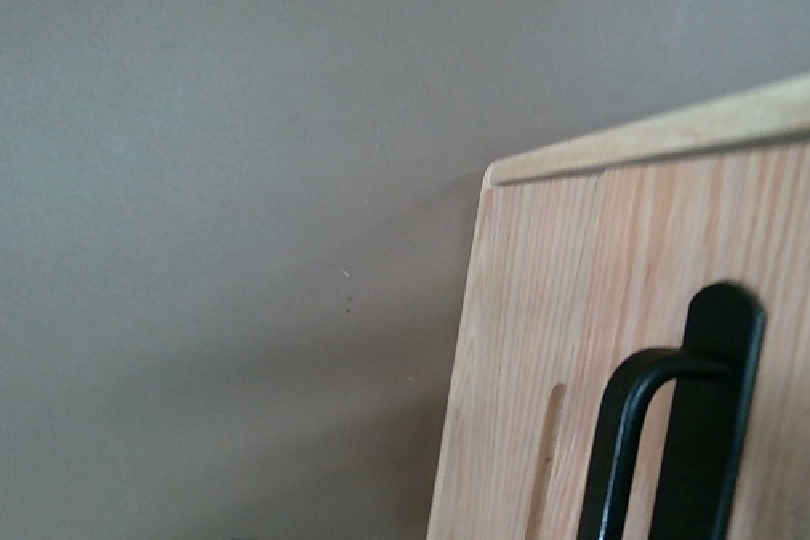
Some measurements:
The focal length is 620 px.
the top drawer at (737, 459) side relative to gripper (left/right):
Right
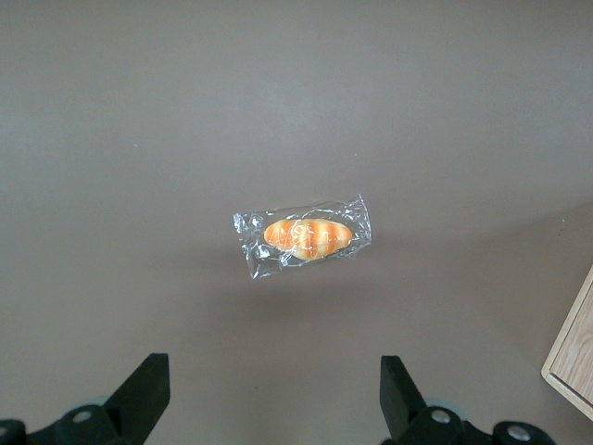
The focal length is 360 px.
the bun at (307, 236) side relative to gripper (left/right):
Right
